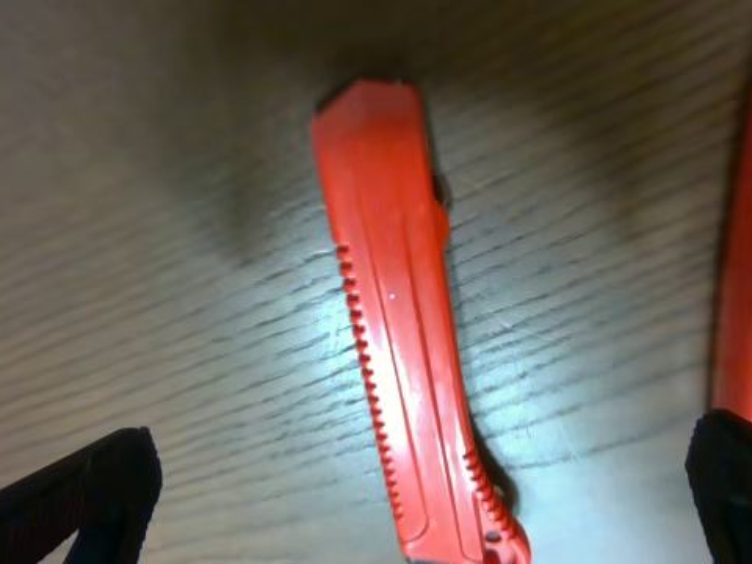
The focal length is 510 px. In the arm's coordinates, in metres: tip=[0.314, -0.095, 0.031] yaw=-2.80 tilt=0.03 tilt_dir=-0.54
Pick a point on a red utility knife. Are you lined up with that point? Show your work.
Red utility knife: pixel (404, 328)
Where the gripper would land: (410, 376)
Offset right in the image ≈ -0.002 m
Offset up in the image ≈ 0.013 m
Image right, in the arm's axes = (cos(yaw), sin(yaw)) = (cos(-2.80), sin(-2.80)) = (-0.942, -0.335)
Image up, in the arm's axes = (-sin(yaw), cos(yaw)) = (0.335, -0.942)
Move = offset right × image right + offset up × image up = -0.002 × (-0.942, -0.335) + 0.013 × (0.335, -0.942) = (0.006, -0.012) m
Goal = tip + move = (0.314, -0.095) + (0.006, -0.012) = (0.320, -0.107) m
Distance to move = √(0.006² + (-0.012)²) = 0.013 m
Lined up (within 0.02 m)? 0.013 < 0.02, so yes
